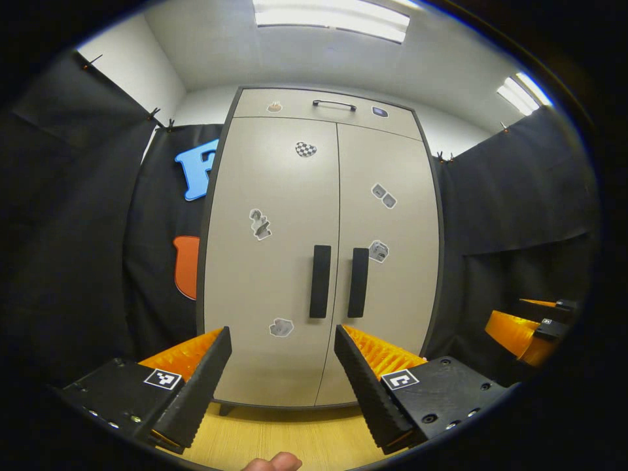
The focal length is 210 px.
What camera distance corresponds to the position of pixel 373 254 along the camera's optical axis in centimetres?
38.2

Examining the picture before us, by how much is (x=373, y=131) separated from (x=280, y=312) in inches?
19.08

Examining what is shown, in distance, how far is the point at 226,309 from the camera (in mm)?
333

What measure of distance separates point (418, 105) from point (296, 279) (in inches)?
74.30

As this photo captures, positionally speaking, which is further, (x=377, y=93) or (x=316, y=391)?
(x=377, y=93)

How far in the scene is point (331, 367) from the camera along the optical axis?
0.346 m

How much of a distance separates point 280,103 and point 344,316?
0.544m

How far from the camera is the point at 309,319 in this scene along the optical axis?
0.353 meters

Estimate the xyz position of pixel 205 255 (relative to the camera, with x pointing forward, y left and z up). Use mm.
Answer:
(339, 196, -41)

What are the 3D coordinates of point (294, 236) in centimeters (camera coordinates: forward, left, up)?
(36.7, 3.4, -0.2)

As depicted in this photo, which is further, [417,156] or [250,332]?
[417,156]

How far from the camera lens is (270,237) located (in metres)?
0.360

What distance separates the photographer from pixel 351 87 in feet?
4.239

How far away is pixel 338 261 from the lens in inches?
14.59

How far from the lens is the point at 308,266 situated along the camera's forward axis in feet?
1.194

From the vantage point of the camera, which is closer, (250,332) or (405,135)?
(250,332)

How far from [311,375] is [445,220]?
3.474 ft
